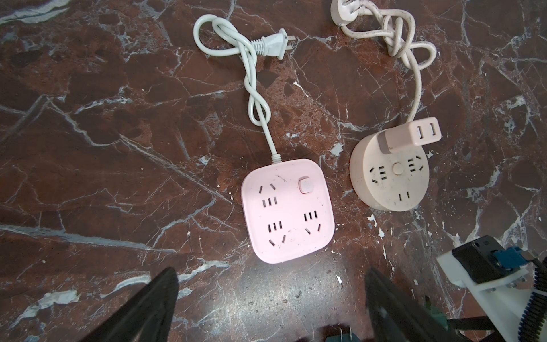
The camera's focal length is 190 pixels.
If the robot visits the pink adapter first and then the pink square power strip, which way does it travel between them, left or right?
A: left B: right
A: left

After applying np.flipud to the image, which would appear lower, the pink square power strip or the pink adapter?
A: the pink adapter B: the pink square power strip
A: the pink adapter

Which of the pink adapter or the pink square power strip could be slid right, as the camera sees it, without getting any closer to the other?
A: the pink square power strip B: the pink adapter
B: the pink adapter

If the photo were mistakenly rotated 180 degrees and then flipped top-to-bottom, which side of centre would the round beige socket be on, left or right?
A: right B: left
B: left

